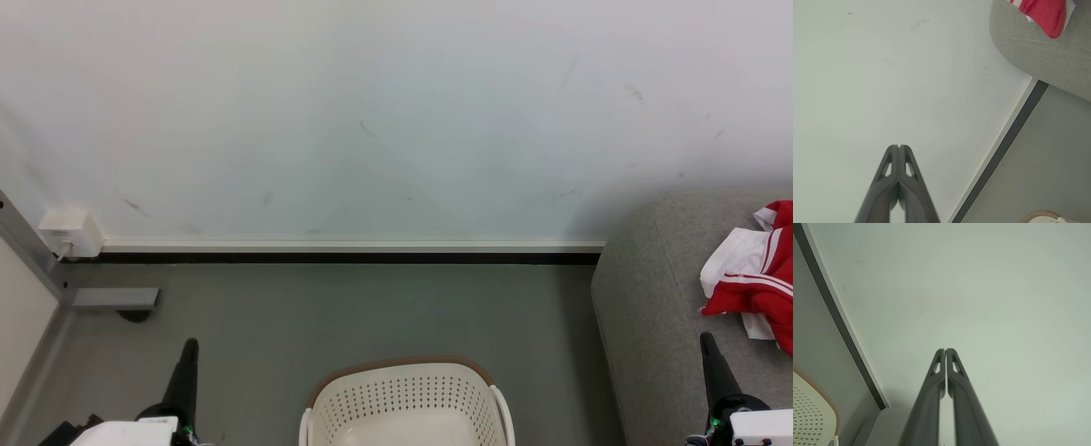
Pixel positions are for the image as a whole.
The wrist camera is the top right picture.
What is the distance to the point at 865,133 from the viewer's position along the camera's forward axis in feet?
1.76

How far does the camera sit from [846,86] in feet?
1.56

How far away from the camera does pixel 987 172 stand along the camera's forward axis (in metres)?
0.76

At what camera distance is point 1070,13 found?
0.737 feet

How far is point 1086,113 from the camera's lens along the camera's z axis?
53.6 cm

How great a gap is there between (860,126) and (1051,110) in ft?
1.80

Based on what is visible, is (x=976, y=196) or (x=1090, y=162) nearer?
(x=1090, y=162)

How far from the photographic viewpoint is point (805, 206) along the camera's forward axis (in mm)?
540

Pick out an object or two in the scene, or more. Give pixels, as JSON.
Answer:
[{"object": "seat", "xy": [1086, 59]}]

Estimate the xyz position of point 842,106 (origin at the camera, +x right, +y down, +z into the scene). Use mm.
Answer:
(-262, -13, 487)

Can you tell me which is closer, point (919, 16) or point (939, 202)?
point (919, 16)

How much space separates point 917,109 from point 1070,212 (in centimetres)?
44.8

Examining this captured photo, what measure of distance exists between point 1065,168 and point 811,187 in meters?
0.70

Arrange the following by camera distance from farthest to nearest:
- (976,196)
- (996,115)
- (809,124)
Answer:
(976,196) > (996,115) > (809,124)

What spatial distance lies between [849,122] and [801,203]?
1.068 feet

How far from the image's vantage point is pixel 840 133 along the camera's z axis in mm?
508

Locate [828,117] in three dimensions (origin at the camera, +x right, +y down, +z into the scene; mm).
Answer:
(-301, 14, 479)

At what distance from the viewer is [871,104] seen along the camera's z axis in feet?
1.70
